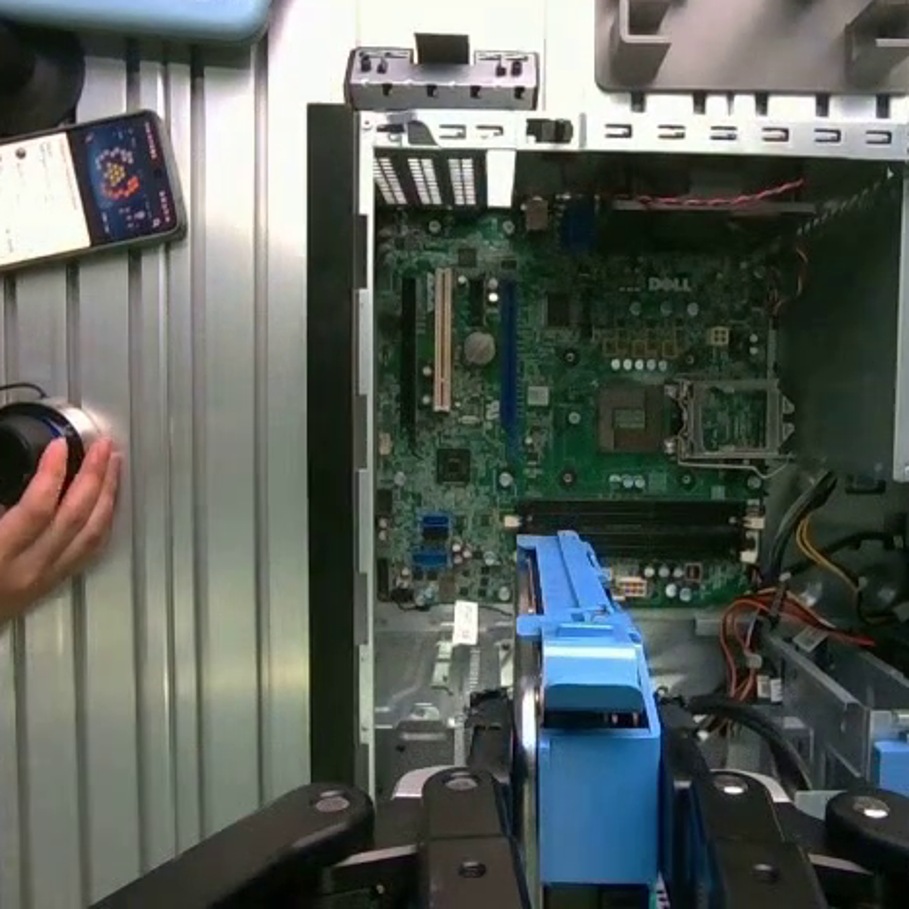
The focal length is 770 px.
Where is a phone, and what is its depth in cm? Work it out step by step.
Location: (70, 191)
Edges: (30, 137), (55, 259)
Size in the image = sqrt((55 - 30)**2 + (259 - 137)**2) = 125 px
True size ~ 7.5 cm
Depth = focal length * true size / size in the image = 770 * 7.5 / 125 = 46.2 cm
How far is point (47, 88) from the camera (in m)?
0.467
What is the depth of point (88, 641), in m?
0.497
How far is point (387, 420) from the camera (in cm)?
47.3
